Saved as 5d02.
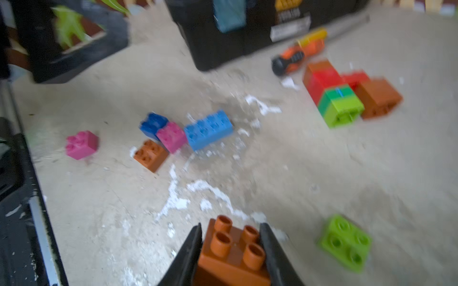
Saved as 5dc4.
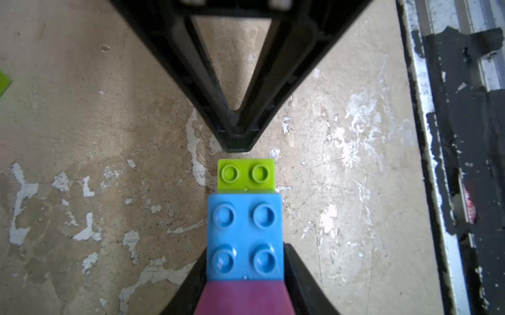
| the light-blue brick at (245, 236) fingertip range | 3cm |
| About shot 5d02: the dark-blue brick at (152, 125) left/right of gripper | left |
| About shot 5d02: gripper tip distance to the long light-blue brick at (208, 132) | 15cm |
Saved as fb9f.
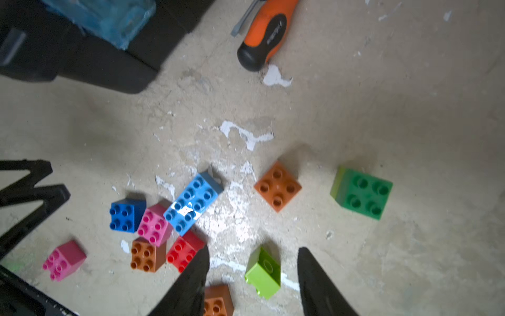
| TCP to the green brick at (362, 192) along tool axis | 6cm |
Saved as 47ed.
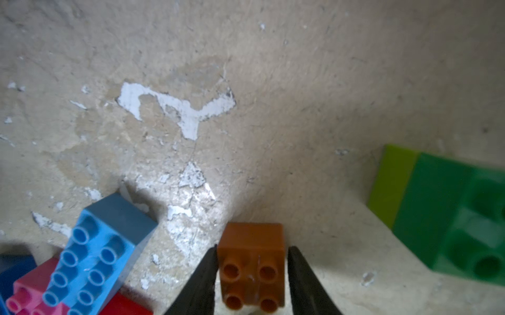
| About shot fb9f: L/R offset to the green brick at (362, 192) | right: 9cm |
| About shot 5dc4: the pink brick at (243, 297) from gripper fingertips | 3cm |
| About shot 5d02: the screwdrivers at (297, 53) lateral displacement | right: 11cm |
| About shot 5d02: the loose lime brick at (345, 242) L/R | right |
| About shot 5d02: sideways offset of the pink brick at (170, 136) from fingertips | left: 8cm |
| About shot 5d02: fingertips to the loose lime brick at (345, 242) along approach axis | 3cm |
